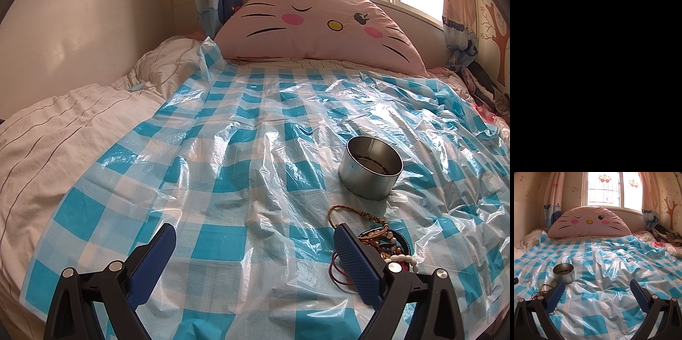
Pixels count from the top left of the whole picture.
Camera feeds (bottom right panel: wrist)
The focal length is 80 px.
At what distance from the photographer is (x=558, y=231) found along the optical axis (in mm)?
895

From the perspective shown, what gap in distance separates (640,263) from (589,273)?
0.272 meters

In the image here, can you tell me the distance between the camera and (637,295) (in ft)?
0.281

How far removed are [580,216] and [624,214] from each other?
28.18 inches

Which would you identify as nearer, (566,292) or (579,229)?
(566,292)

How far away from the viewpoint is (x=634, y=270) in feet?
1.005

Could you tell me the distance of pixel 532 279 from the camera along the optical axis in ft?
0.831

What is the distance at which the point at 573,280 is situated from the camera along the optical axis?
0.949ft

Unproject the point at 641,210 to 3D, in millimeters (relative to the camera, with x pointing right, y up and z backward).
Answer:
(865, 920, -1229)

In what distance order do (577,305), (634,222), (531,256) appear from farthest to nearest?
(634,222), (531,256), (577,305)

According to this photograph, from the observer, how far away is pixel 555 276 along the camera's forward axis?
263mm

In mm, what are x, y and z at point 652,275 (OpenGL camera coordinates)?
(217, -77, -256)

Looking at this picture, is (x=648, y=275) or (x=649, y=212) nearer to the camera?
(x=648, y=275)

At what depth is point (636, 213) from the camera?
3.746 ft

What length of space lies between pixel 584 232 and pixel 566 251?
462 mm

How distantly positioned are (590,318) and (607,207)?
1390mm

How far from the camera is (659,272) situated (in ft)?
0.963

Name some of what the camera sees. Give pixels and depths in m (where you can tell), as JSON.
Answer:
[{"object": "plastic bag", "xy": [681, 252]}, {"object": "pink cat-face cushion", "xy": [589, 223], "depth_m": 0.922}]
